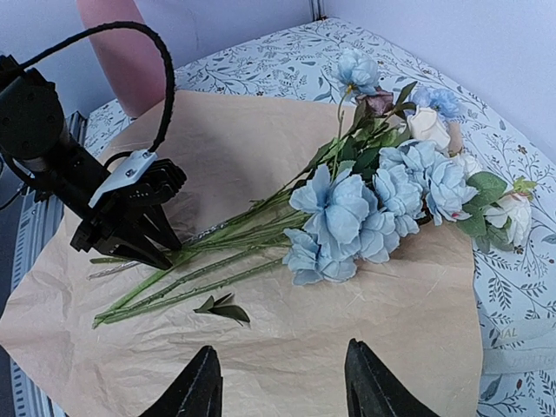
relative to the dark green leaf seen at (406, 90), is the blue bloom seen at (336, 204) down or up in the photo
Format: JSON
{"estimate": "down"}
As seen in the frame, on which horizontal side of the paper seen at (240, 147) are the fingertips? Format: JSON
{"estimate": "right"}
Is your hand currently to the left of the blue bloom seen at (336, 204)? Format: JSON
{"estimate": true}
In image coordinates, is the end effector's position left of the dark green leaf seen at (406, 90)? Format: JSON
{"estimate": true}
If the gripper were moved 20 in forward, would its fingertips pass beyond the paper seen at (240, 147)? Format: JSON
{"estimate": true}
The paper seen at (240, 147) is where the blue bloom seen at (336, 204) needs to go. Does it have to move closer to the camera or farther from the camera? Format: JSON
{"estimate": "farther"}
